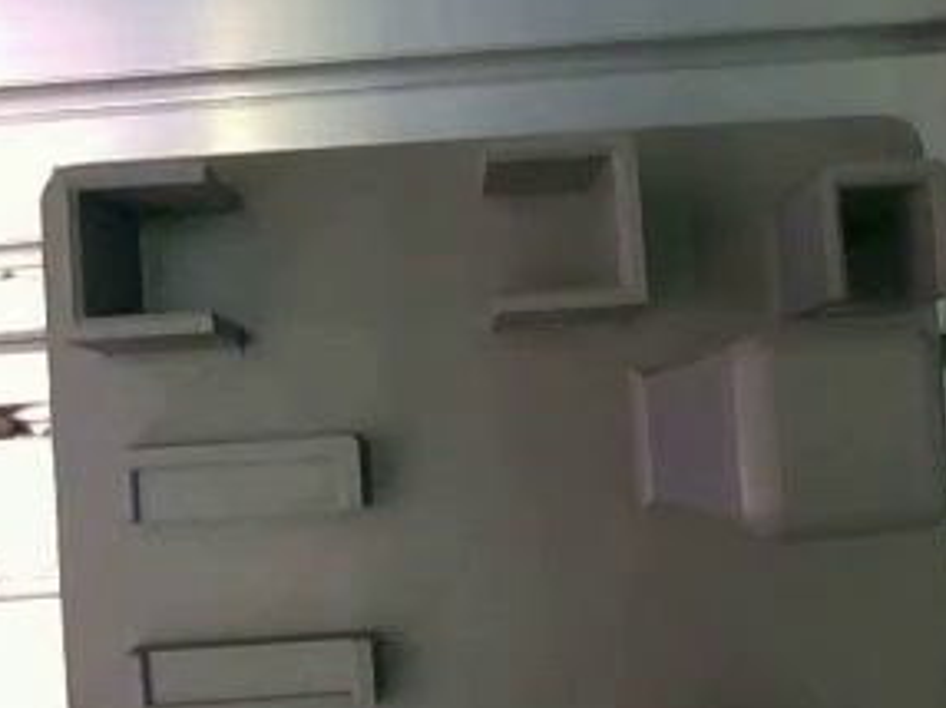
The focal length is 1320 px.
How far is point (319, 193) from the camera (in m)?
0.320
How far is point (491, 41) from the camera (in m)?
0.329
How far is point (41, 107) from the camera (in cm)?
33.0
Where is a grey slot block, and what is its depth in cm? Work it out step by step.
Pixel: (282, 478)
Edge pixels: (126, 487), (367, 474)
Apparent size = sqrt((367 - 126)**2 + (487 - 474)**2) = 241 px
Real size ~ 5.7 cm
Depth = focal length * real size / apparent size = 1320 * 5.7 / 241 = 31.2 cm
